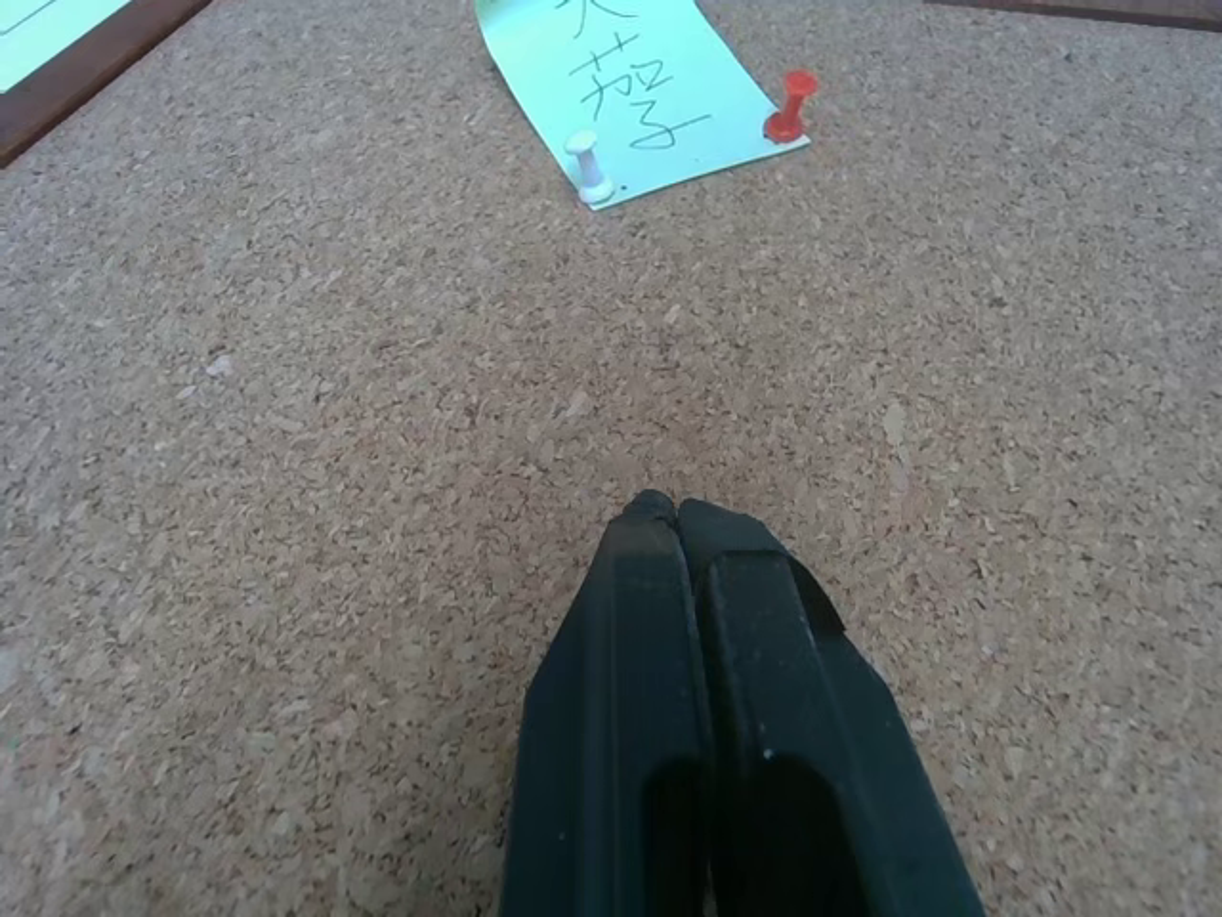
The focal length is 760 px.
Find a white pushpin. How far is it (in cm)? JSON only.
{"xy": [592, 165], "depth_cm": 14.5}
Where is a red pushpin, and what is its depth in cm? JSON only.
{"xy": [787, 107], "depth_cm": 16.2}
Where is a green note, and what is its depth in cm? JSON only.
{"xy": [629, 86], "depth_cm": 17.2}
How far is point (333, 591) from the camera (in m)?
0.103
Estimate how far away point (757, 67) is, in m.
0.176
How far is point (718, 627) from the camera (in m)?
0.067
